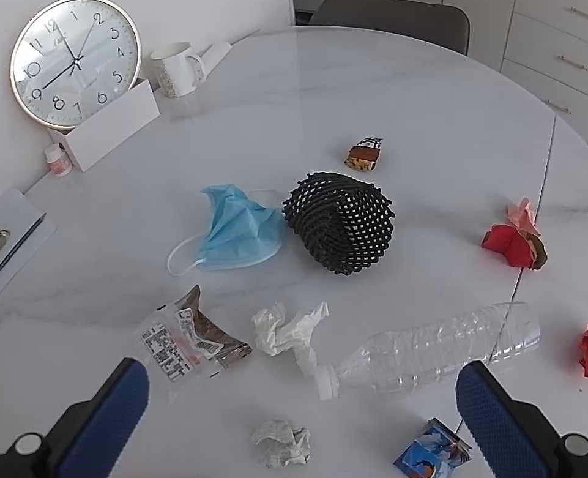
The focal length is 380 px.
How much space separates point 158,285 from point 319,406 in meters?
0.236

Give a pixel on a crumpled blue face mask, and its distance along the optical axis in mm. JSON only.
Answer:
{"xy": [238, 229], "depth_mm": 411}

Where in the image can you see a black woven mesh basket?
(341, 222)

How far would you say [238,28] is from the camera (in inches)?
35.05

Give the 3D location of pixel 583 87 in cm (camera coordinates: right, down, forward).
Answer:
(155.7, -85.9, 146.8)

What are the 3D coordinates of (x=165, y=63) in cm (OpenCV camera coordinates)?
(-25.1, -34.7, 65.1)

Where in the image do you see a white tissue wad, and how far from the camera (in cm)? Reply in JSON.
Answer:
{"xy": [286, 330], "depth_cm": 35.5}

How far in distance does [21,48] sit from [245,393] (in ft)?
2.133

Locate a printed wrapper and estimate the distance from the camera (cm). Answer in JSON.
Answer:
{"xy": [185, 343], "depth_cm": 33.7}

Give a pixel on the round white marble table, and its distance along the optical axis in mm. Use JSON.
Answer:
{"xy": [369, 98], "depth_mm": 656}

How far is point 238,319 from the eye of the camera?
394 millimetres

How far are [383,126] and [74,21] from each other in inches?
22.89

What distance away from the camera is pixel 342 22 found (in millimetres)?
931

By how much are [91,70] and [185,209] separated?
1.166ft

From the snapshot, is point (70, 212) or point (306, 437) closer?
point (306, 437)

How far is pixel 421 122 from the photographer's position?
59.9 centimetres

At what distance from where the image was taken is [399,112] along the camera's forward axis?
24.41 inches

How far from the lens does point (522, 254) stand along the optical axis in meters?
0.388

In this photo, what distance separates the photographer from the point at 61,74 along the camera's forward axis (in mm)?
531

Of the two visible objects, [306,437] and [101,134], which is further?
[101,134]

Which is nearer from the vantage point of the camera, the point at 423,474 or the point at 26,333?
the point at 423,474

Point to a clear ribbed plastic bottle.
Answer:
(426, 351)

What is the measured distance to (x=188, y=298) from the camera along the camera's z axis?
0.375m
